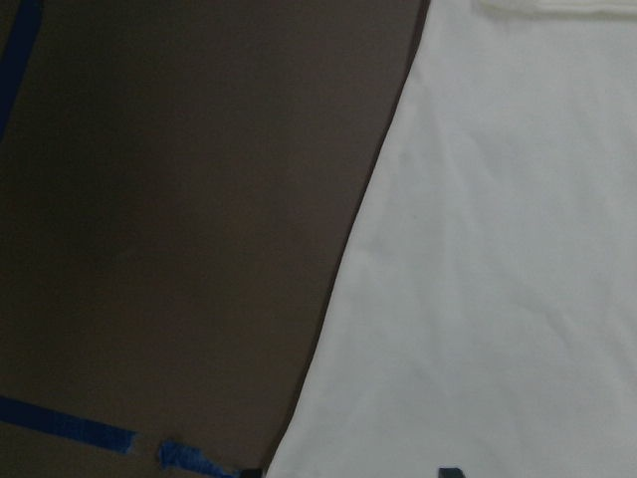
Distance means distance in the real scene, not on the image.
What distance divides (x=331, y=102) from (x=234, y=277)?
0.086 meters

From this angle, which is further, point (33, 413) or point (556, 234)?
point (556, 234)

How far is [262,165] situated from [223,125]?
2.3cm

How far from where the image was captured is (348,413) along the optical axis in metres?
0.204

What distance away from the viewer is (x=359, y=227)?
0.203 metres

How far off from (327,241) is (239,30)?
0.318 ft

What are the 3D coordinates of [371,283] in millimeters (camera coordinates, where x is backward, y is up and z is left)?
(-204, -18, -23)

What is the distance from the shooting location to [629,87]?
21.4 centimetres

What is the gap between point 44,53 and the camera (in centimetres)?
18.8

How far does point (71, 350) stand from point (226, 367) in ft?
0.210

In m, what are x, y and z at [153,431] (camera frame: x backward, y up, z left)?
(-0.196, -0.080, 0.070)

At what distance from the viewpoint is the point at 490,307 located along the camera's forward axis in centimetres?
21.0

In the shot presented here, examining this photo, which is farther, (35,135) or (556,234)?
(556,234)

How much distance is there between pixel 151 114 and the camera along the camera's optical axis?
19.3 centimetres

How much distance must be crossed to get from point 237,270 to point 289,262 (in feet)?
0.073

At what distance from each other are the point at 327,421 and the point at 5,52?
0.204 metres

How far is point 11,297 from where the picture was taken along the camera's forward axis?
7.43 inches

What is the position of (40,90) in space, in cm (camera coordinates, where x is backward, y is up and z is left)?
(-18.8, 6.2, 11.4)

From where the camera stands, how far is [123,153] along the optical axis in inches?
7.56

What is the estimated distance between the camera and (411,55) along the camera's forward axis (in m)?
0.204
